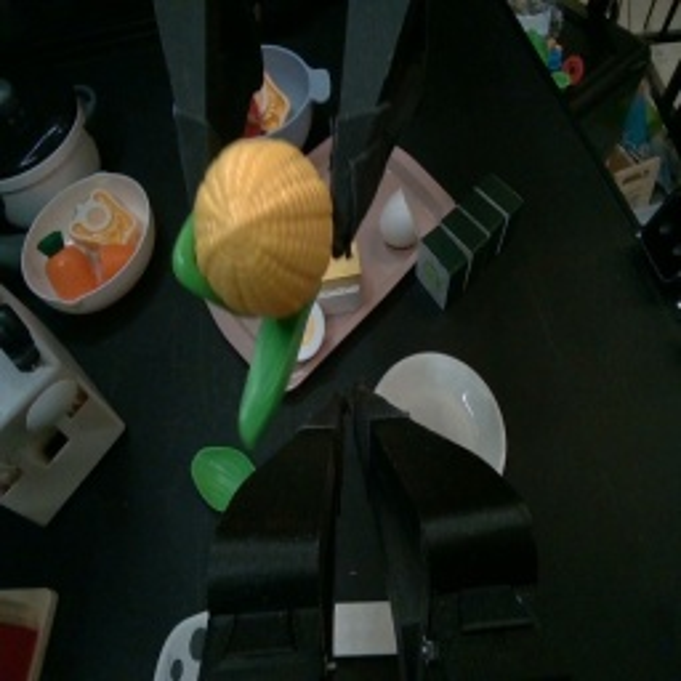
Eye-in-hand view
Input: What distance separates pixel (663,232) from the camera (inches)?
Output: About 14.6 inches.
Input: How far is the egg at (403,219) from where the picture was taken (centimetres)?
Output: About 38.3 centimetres.
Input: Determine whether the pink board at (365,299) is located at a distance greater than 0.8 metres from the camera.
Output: No.
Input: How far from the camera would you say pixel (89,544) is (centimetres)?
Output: About 30.9 centimetres.
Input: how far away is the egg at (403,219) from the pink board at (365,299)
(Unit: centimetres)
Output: About 6.5 centimetres.
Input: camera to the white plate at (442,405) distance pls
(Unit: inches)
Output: About 13.2 inches.
